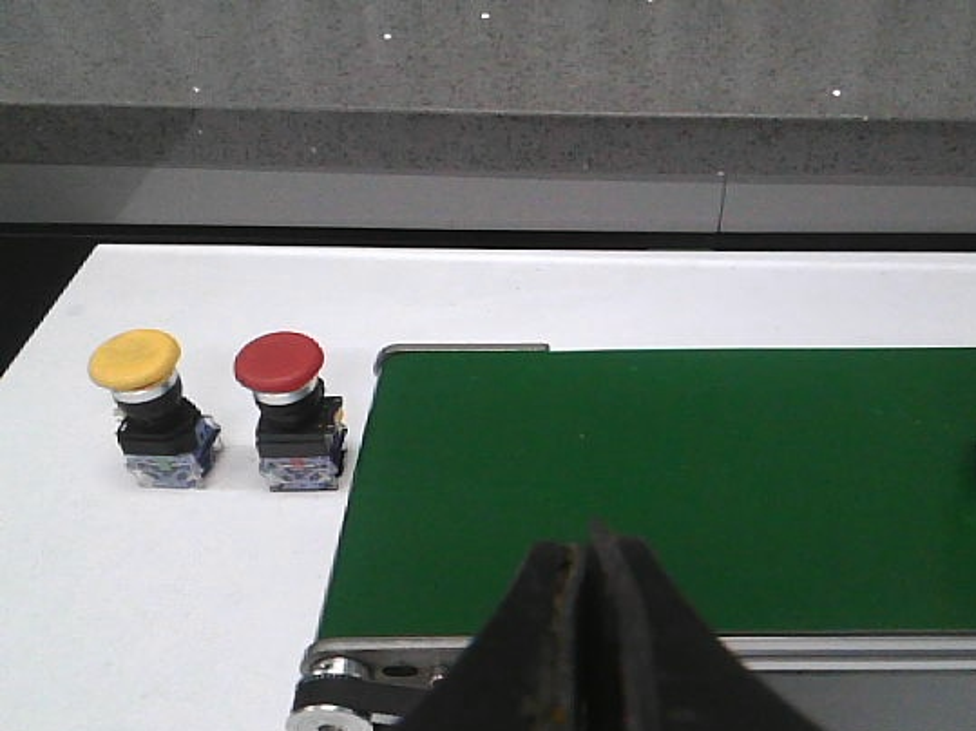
To grasp the red mushroom-head button @ (279,360), the gripper must open about 3.7 cm.
The distance between the lens and the green conveyor belt @ (803,484) is 34.9 cm.
In this image, the depth of the red mushroom-head button @ (279,360) is roughly 39.6 cm.
